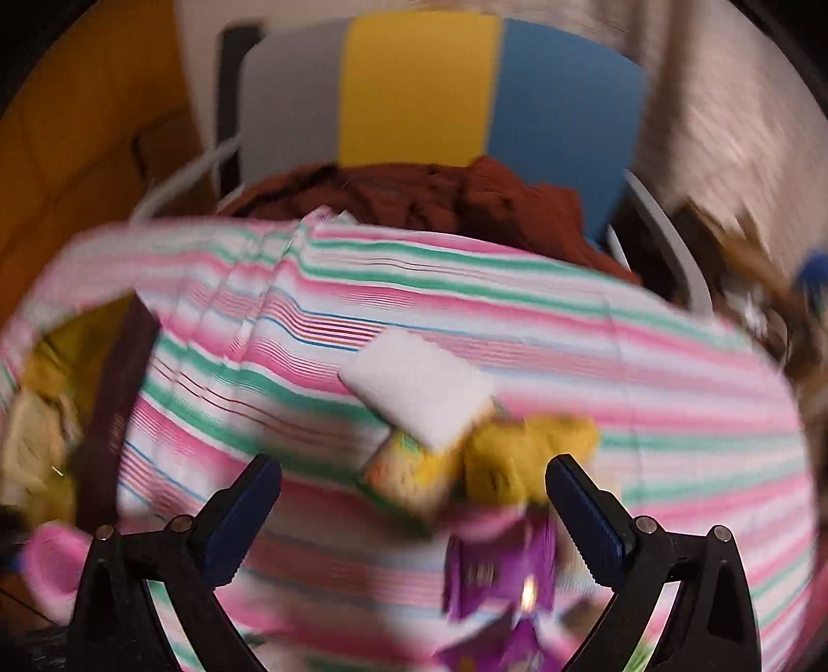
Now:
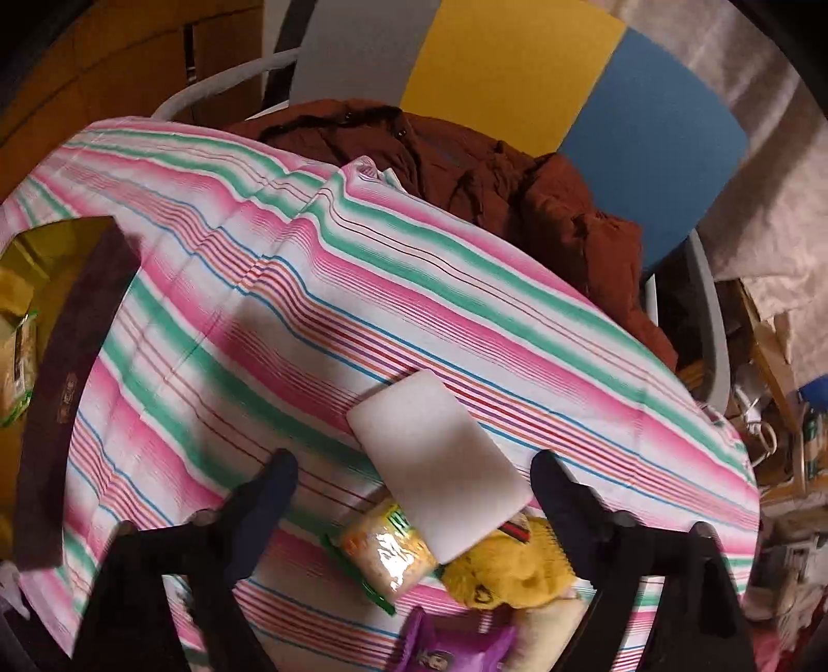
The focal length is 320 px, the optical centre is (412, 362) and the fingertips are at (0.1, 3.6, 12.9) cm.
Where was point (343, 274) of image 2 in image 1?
[323, 290]
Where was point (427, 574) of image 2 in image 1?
[450, 488]
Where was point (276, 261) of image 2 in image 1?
[271, 295]
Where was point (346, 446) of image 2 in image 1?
[356, 406]
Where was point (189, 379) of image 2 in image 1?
[221, 391]
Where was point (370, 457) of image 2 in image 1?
[368, 403]
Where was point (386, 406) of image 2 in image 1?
[375, 361]
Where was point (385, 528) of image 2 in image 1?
[400, 454]
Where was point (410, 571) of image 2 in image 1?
[432, 487]
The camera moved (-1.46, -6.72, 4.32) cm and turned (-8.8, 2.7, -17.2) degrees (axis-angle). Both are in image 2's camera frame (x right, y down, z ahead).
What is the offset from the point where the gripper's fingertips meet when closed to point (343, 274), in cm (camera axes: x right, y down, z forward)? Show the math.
Same point in image 1: (323, 290)
Lens distortion: small
Without the rotation = (323, 290) rotated by (8.8, -2.7, 17.2) degrees = (336, 208)
Parallax in y = 208 - 274 = -66 px
Pixels from centre = 208 - 362 = -154 px
Depth = (focal length · move down - pixels from centre · move ahead) / parallax = (320 · (-6.72) - (-154) · 4.32) / (-66) = (-2150.4 - (-665.28)) / (-66) = -1485.12 / (-66) = 22.5 cm
Right of the camera ≈ -5.1 cm
Down from the camera ≈ -6.5 cm
From the fingertips = (right, down, depth) - fingertips = (-5.1, -6.5, 22.5) - (0.1, 3.6, 12.9) = (-5.2, -10.1, 9.6) cm
Between the fingers? no
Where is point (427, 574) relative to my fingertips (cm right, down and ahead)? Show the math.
Same point in image 1: (450, 488)
Lens distortion: too large to triangulate
Estimated depth ≈ 15.1 cm
Right of the camera ≈ 0.9 cm
Down from the camera ≈ 11.9 cm
From the fingertips = (right, down, depth) - fingertips = (0.9, 11.9, 15.1) - (0.1, 3.6, 12.9) = (0.8, 8.3, 2.2) cm
Between the fingers? no
